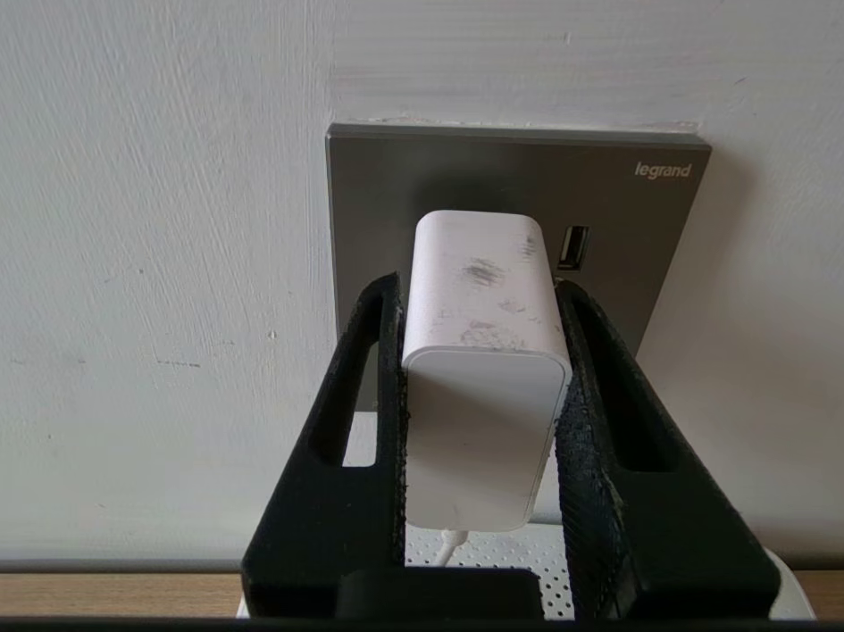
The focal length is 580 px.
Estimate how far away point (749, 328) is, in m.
0.171
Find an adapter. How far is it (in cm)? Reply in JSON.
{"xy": [480, 382], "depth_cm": 10.0}
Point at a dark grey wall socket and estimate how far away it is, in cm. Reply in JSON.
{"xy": [637, 221], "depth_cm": 13.8}
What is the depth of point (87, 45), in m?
0.118
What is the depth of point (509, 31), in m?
0.118
